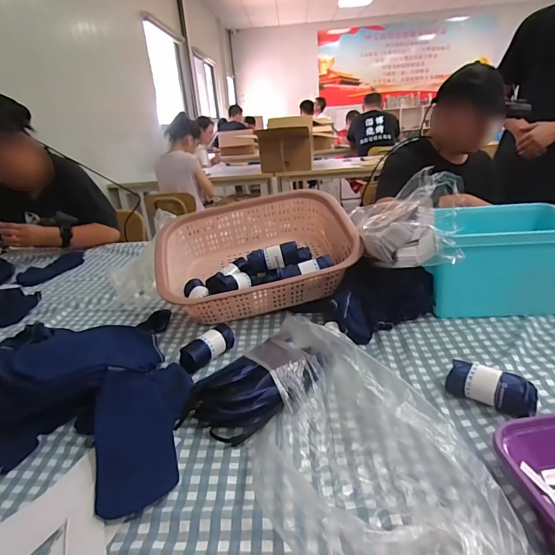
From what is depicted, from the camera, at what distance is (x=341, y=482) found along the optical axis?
40.3 cm

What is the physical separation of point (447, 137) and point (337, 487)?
1237 mm

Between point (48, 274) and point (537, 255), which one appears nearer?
point (537, 255)

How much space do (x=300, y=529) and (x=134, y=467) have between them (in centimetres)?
19.4

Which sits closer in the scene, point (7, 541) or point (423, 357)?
point (7, 541)

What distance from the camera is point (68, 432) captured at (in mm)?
499

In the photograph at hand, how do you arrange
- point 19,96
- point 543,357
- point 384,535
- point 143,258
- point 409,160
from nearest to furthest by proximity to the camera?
point 384,535 < point 543,357 < point 143,258 < point 409,160 < point 19,96

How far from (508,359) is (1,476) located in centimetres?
67.8

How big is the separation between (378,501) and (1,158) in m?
1.335

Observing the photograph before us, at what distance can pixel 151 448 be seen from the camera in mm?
445

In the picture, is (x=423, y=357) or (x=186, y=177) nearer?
(x=423, y=357)

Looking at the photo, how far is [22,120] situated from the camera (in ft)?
4.028

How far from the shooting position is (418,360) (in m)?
0.591

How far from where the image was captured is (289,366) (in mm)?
515

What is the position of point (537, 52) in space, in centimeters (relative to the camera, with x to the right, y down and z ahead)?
(101.3, -87.4, 150.6)

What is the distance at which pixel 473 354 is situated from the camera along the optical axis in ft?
1.948

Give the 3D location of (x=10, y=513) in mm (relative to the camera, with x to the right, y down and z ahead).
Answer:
(-277, 245, 402)

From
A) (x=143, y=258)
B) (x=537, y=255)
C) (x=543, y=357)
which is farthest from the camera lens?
(x=143, y=258)

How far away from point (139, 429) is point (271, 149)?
8.003 feet

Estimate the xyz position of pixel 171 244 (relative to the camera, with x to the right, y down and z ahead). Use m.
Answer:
(-0.221, -0.069, 0.811)

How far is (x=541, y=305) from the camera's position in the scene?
0.681 metres

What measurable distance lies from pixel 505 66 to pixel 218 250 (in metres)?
1.518

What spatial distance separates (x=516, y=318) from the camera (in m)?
0.685
